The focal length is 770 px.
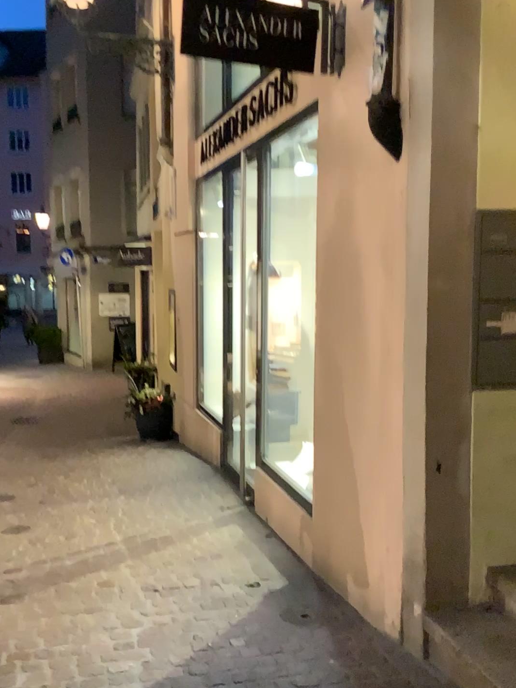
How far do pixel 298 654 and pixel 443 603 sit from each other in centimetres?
60

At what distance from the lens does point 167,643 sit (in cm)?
316

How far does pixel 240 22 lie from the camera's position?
3.35 meters

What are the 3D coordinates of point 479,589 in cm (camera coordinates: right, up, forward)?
(85, -94, 295)

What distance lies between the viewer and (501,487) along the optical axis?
2.96 meters

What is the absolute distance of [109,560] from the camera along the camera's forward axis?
13.8 feet

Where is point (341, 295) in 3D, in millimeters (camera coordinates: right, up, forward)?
(373, 217, 3441)

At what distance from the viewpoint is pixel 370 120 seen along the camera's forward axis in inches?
117

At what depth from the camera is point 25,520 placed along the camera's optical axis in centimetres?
490

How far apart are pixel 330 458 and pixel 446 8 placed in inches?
76.4

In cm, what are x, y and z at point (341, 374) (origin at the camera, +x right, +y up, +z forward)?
(38, -14, 350)

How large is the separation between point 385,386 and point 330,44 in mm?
1576

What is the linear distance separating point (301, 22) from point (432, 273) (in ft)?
4.62

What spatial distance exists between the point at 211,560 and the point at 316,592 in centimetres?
75

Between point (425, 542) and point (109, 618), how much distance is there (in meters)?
1.48

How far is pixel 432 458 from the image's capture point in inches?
115

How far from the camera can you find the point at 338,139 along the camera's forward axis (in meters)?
3.38

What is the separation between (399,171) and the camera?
2.94 meters
